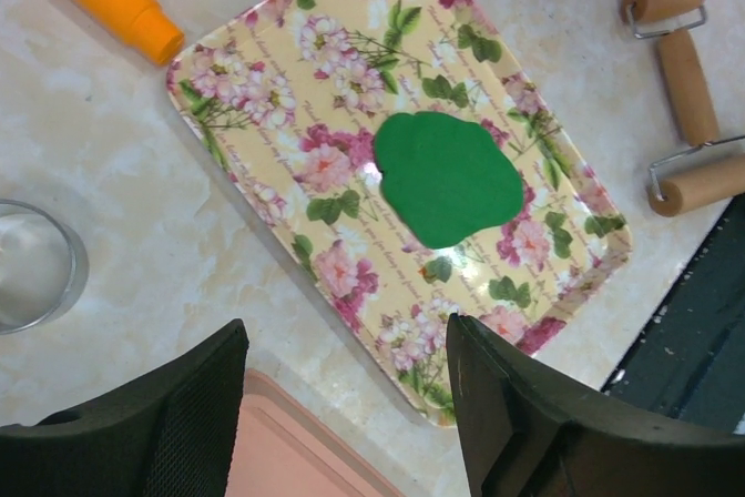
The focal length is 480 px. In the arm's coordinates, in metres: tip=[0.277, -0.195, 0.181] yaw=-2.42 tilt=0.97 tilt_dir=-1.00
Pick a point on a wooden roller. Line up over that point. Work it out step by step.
Wooden roller: at (732, 176)
Spot straight below the gripper: (300, 317)
Offset right in the image ≈ 0.335 m
Offset up in the image ≈ 0.108 m
Image right, in the arm's axes = (cos(yaw), sin(yaw)) = (cos(-2.42), sin(-2.42)) = (-0.751, -0.661)
Image up, in the arm's axes = (-sin(yaw), cos(yaw)) = (0.661, -0.751)
Move = offset right × image right + offset up × image up = 0.335 × (-0.751, -0.661) + 0.108 × (0.661, -0.751) = (-0.180, -0.303) m
Target = tip + move = (0.277, -0.195) + (-0.180, -0.303) = (0.097, -0.498) m
Length of the move = √((-0.180)² + (-0.303)²) = 0.352 m
Lined up already (within 0.02 m)? 0.352 ≥ 0.02, so no
